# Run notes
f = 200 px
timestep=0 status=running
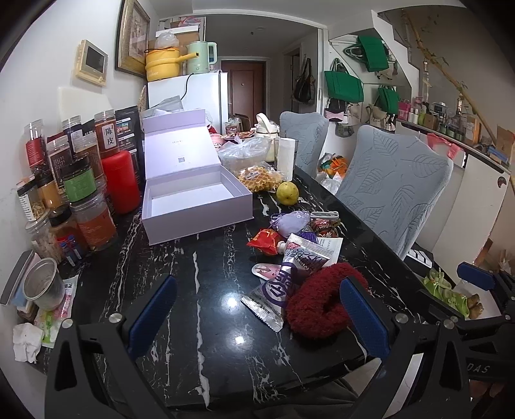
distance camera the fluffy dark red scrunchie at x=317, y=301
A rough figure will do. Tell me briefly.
Estimated at 19 centimetres.

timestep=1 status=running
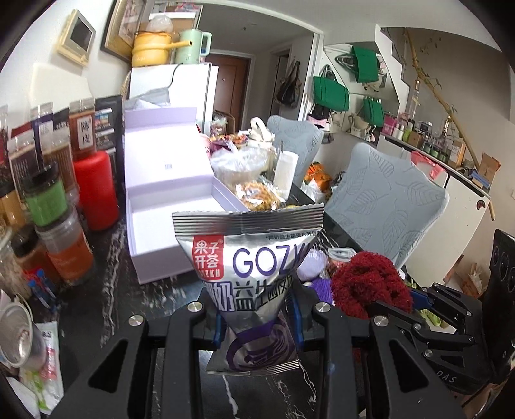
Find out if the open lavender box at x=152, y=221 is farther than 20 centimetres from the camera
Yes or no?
Yes

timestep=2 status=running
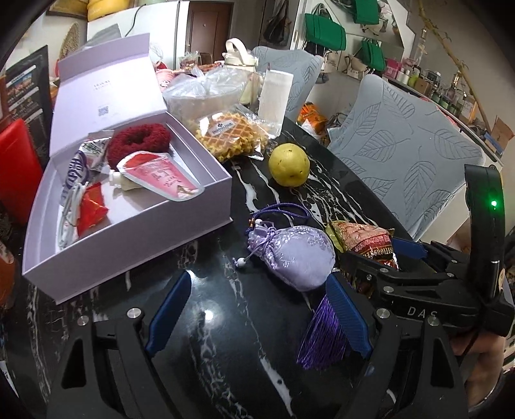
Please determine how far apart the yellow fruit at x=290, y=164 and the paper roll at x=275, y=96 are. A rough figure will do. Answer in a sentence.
I'd say 17 centimetres.

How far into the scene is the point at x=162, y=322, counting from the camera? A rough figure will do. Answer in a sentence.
That's 7 centimetres.

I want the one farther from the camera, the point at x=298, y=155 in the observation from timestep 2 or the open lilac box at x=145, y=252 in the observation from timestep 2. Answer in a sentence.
I'd go with the point at x=298, y=155 in the observation from timestep 2.

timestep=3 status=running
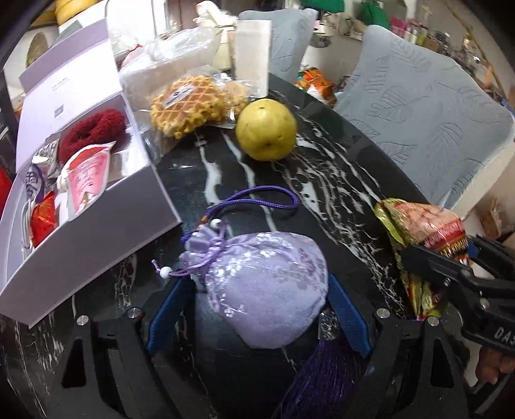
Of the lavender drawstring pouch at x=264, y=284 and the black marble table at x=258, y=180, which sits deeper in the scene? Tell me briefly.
The black marble table.

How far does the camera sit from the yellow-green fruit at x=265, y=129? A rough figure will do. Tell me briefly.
14 centimetres, roughly.

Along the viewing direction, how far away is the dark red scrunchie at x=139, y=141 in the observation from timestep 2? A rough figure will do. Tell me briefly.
Depth: 23 centimetres.

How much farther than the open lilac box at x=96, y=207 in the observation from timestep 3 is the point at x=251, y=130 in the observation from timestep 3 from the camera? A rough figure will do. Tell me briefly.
Just about 6 centimetres.

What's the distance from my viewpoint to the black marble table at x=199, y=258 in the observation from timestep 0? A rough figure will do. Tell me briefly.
32 centimetres, roughly.

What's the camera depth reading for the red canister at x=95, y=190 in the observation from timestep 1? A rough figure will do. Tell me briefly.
Looks like 28 centimetres.

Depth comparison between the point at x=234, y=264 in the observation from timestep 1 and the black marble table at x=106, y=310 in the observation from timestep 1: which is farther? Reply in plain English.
The black marble table at x=106, y=310 in the observation from timestep 1.

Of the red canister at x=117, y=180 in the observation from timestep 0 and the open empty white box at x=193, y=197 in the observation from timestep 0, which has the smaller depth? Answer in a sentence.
It looks like the red canister is nearer.

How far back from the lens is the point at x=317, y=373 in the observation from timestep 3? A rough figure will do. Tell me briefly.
Approximately 9 centimetres.

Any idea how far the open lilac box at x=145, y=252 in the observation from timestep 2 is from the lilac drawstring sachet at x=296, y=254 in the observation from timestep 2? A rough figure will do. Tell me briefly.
13 centimetres

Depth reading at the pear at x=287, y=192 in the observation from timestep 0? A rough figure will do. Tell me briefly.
Approximately 44 centimetres.

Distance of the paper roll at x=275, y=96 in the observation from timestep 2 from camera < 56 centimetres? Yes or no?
Yes

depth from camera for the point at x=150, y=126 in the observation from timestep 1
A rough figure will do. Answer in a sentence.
It's 47 centimetres away.

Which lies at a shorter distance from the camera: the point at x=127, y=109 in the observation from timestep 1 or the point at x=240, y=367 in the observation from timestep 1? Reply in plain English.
The point at x=240, y=367 in the observation from timestep 1, by the look of it.

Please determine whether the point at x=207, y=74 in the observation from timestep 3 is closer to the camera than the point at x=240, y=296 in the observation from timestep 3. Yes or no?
No

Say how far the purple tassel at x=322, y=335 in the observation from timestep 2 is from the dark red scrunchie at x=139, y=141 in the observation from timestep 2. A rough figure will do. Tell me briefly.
Close to 31 centimetres.

